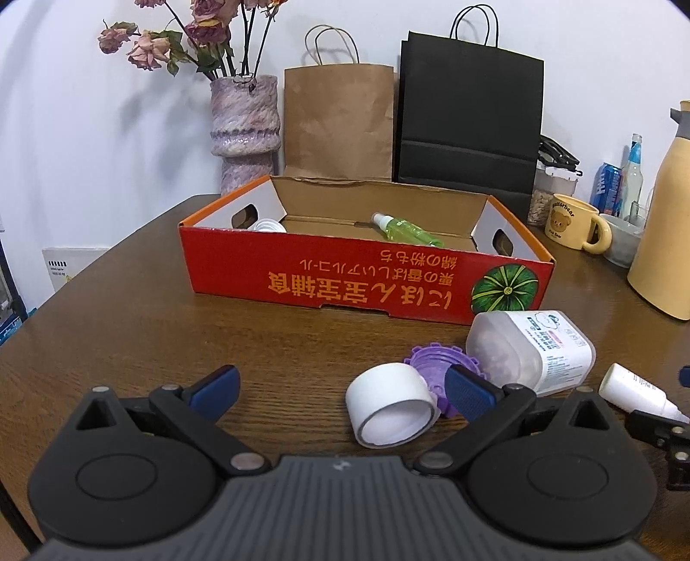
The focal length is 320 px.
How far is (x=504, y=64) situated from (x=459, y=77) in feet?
0.301

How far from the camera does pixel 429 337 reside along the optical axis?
0.251 m

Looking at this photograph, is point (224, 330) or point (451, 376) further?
point (224, 330)

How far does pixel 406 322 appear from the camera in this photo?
268mm

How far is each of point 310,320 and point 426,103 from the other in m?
0.414

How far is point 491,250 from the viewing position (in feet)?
1.191

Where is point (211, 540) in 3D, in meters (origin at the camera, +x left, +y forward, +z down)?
(0.021, 0.036, 0.040)

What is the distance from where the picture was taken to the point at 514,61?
39.1cm

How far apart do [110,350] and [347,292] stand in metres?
0.212

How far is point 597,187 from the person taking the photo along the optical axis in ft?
1.829

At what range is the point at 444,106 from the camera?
0.454m

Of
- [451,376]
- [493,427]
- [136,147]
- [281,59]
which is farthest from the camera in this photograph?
[136,147]

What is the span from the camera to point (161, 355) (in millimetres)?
219

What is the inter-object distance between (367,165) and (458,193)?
193 mm

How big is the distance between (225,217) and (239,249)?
0.093 m

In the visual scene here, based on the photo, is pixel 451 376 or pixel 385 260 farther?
pixel 385 260

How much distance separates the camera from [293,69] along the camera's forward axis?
0.501 meters

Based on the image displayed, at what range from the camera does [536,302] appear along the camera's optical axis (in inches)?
9.47

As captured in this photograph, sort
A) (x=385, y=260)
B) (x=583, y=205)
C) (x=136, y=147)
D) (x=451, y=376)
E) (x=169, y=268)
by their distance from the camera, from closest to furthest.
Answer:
1. (x=451, y=376)
2. (x=385, y=260)
3. (x=169, y=268)
4. (x=583, y=205)
5. (x=136, y=147)

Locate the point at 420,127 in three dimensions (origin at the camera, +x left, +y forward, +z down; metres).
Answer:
(-0.128, 0.476, -0.265)

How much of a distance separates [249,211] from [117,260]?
7.93 inches

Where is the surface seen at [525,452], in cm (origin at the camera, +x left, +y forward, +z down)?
(-4.1, 5.7, 3.7)
